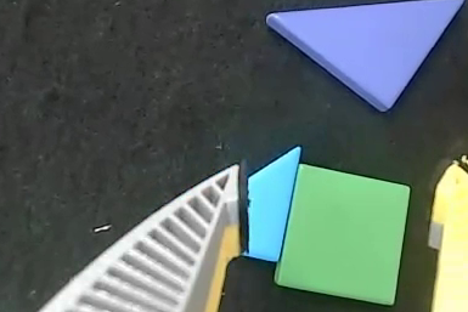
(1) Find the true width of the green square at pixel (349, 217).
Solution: 3.4 cm
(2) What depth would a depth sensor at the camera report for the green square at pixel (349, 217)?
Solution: 15.9 cm
